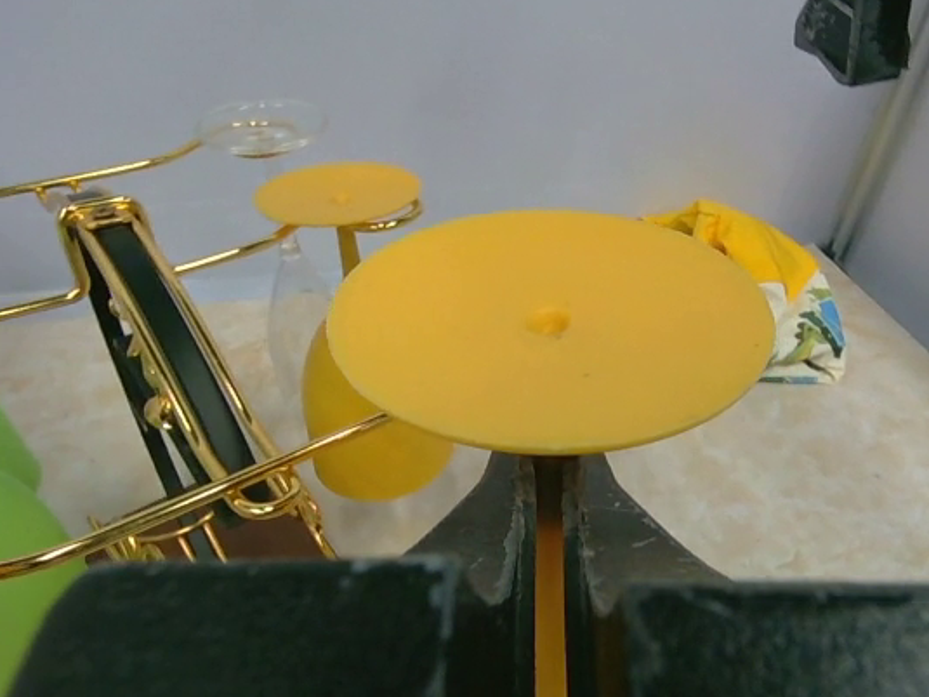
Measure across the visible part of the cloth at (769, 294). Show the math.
True size ~ 22.4 cm
Endpoints: (702, 200), (832, 381)
Apparent size = sqrt((832 - 702)**2 + (381 - 200)**2) = 223 px
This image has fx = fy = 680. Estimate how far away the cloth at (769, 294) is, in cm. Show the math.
Distance = focal length * true size / apparent size = 680 * 22.4 / 223 = 68.3 cm
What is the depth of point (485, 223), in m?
0.14
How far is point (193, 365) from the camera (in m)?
0.20
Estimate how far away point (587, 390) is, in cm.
9.8
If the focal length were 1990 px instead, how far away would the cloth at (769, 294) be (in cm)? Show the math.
Distance = focal length * true size / apparent size = 1990 * 22.4 / 223 = 199.9 cm
